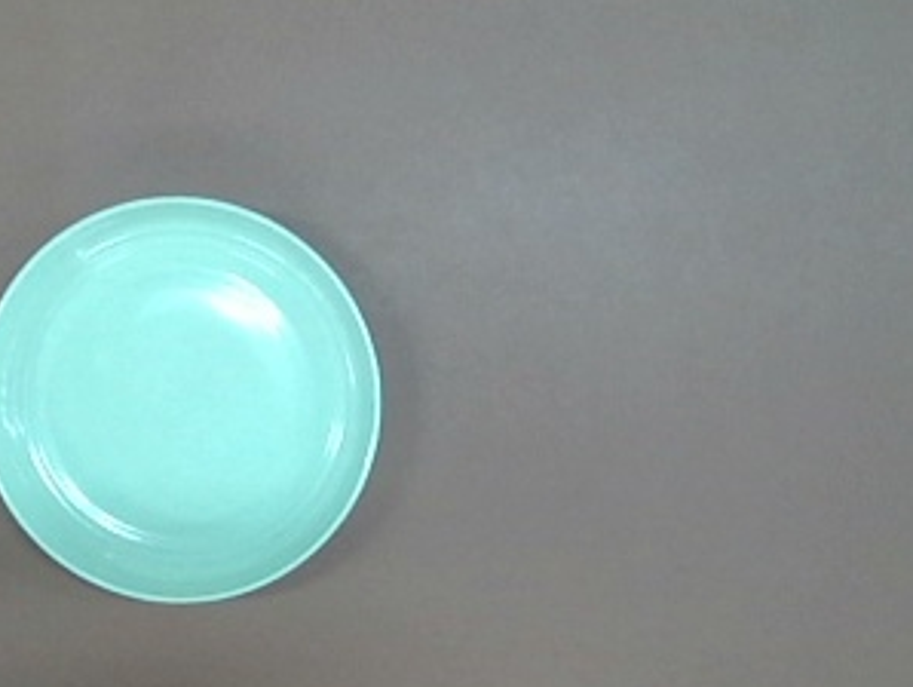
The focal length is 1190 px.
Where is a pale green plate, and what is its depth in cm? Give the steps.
Location: (176, 375)
Edge pixels: (177, 197), (177, 599)
Apparent span = 599 − 197 = 402 px
Physical span ≈ 19.8 cm
Distance from the camera = focal length × physical span / apparent span = 1190 × 19.8 / 402 = 58.6 cm
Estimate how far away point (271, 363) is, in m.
0.60
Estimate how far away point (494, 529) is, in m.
0.61
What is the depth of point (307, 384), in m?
0.60
